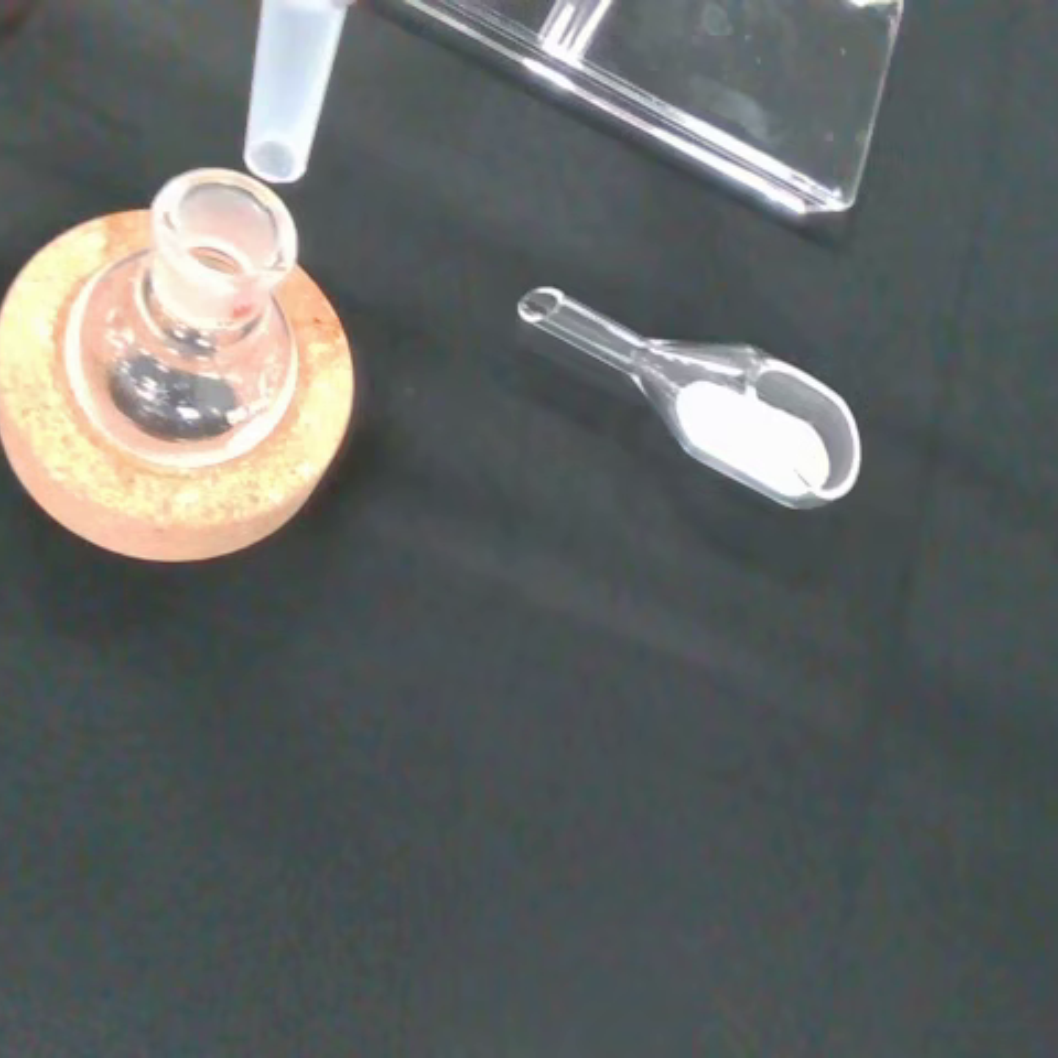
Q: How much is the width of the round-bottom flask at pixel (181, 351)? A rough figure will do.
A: 5 cm
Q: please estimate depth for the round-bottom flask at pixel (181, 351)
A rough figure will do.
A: 29 cm
